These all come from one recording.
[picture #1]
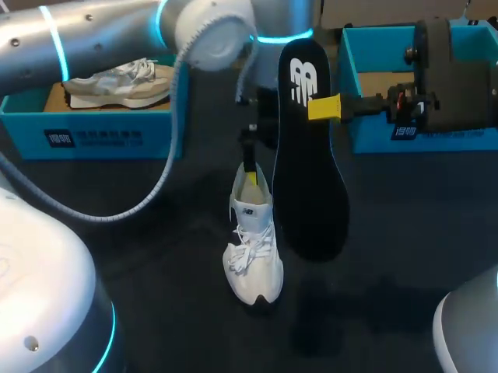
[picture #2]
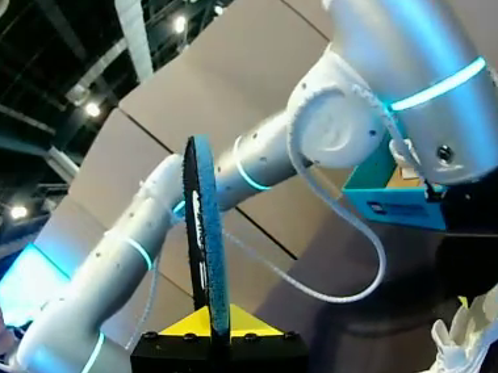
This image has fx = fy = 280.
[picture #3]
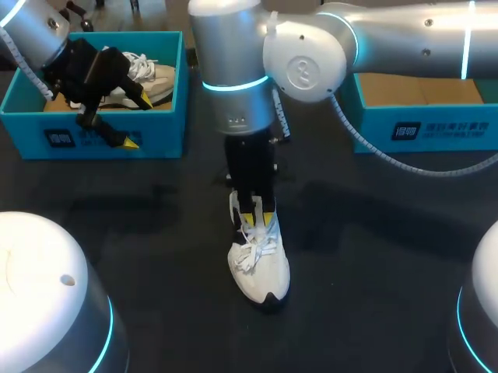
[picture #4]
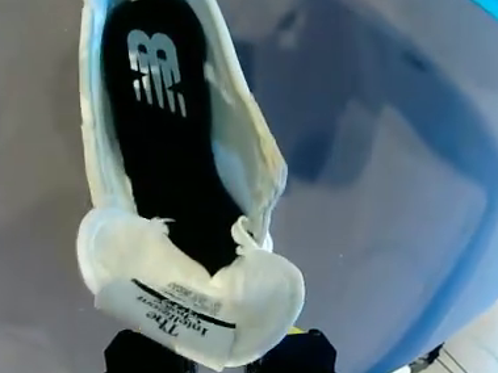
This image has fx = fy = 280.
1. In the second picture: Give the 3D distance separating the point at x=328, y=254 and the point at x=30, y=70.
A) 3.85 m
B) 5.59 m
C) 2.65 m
B
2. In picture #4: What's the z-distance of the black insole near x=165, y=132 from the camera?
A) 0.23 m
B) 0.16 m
B
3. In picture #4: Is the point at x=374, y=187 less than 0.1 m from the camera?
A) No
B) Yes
A
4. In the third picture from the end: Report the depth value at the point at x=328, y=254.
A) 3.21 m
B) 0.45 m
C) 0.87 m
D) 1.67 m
C
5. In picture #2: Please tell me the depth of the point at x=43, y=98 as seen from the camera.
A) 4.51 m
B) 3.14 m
A
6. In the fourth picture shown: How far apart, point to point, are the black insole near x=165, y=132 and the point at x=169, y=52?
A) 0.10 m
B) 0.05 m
B
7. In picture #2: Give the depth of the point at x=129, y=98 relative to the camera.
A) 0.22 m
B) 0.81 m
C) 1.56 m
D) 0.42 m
C
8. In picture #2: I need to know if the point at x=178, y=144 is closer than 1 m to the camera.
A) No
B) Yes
A
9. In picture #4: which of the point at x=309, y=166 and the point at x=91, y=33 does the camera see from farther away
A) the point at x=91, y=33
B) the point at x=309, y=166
B
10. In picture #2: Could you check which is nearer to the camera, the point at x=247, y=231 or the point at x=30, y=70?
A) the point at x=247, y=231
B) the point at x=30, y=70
A
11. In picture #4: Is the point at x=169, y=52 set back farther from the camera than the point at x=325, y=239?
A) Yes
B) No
B
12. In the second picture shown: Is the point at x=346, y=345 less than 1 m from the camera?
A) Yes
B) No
A
